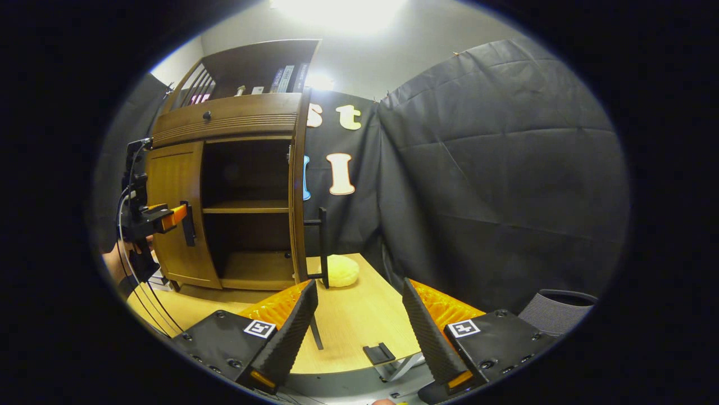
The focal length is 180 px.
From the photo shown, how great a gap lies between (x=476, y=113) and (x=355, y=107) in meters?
1.155

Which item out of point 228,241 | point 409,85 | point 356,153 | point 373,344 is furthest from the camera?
point 356,153

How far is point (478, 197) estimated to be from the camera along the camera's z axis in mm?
597

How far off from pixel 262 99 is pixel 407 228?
100.8cm

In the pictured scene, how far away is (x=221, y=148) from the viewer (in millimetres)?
435

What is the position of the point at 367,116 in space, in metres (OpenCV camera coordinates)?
(0.061, -0.911, 1.437)

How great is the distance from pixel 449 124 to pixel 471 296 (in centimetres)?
88.6

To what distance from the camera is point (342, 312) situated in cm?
51.8

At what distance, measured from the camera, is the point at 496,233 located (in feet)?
1.711

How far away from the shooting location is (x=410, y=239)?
1.019 m

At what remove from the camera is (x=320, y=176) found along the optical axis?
49.06 inches

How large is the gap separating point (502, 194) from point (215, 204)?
971mm

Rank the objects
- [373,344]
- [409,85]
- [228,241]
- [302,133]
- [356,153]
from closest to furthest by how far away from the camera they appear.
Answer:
[302,133] → [373,344] → [228,241] → [409,85] → [356,153]

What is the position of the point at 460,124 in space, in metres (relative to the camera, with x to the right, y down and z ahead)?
(0.443, -0.412, 0.636)

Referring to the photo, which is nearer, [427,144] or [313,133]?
[427,144]

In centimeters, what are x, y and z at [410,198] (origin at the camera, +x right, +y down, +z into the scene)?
(30.1, -5.7, 105.5)

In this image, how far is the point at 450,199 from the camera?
2.366ft

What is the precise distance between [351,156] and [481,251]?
113.7 cm

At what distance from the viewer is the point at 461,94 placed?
59.9 cm

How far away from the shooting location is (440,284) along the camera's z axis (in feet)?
2.589

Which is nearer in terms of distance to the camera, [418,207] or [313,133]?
[418,207]

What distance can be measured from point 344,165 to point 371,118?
601mm

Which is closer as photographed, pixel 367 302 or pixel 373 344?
pixel 373 344
